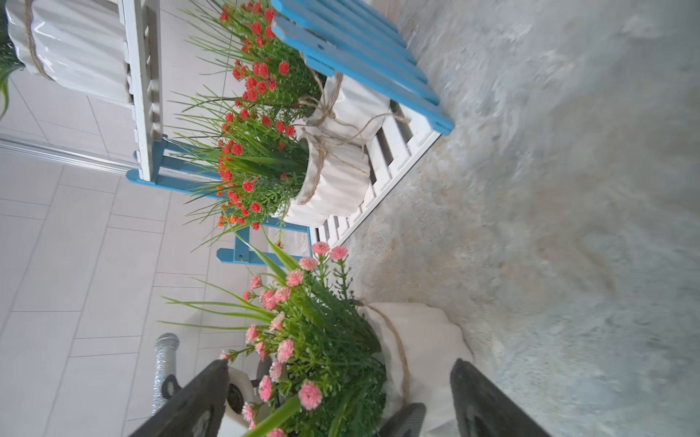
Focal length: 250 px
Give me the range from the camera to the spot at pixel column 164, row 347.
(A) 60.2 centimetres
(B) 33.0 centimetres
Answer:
(A)
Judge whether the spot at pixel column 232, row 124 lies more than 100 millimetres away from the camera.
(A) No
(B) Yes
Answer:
(B)
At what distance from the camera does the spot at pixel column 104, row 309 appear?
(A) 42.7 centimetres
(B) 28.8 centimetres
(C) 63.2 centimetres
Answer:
(C)
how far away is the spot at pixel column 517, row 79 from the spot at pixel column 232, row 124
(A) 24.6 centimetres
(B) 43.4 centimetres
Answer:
(A)
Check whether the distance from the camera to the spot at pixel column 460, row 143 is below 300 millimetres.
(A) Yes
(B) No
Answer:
(A)
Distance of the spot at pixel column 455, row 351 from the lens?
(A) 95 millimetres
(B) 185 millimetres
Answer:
(B)
